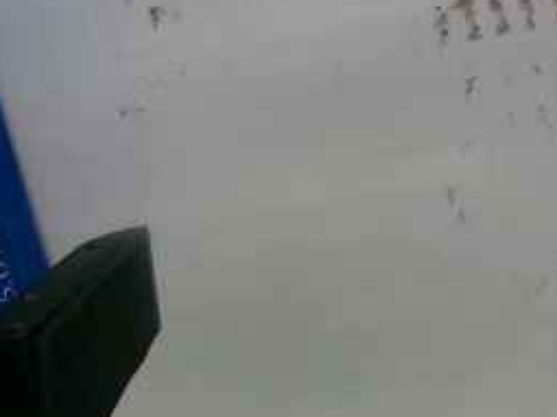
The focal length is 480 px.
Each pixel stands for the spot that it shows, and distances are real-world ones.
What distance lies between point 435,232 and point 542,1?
0.101 meters

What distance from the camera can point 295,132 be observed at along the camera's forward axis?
0.659 feet

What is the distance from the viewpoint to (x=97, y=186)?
21.9cm

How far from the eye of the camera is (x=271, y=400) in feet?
0.726

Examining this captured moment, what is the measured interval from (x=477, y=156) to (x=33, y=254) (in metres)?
0.196

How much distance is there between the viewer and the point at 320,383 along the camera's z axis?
216 mm

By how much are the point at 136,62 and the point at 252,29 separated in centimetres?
5.2

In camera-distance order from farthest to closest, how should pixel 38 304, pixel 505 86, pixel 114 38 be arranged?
pixel 114 38, pixel 505 86, pixel 38 304

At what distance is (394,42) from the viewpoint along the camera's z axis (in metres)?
0.189

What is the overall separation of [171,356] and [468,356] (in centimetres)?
13.6

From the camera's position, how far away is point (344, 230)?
0.204 meters

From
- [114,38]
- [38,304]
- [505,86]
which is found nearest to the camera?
[38,304]

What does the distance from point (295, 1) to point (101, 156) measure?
0.107 m

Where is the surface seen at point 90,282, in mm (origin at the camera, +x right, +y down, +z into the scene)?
(-31, 12, 80)

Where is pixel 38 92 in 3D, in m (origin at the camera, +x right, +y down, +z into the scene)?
(-0.104, -0.050, 0.216)

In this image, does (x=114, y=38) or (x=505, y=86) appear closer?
(x=505, y=86)

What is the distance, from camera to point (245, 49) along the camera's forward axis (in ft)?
0.654

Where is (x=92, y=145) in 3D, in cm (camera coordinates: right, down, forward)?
(-8.1, -2.8, 21.6)

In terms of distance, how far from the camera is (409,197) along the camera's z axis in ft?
0.648

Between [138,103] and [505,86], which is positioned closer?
[505,86]

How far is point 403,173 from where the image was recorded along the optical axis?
0.197 meters

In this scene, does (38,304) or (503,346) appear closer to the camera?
(38,304)

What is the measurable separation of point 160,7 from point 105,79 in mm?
39
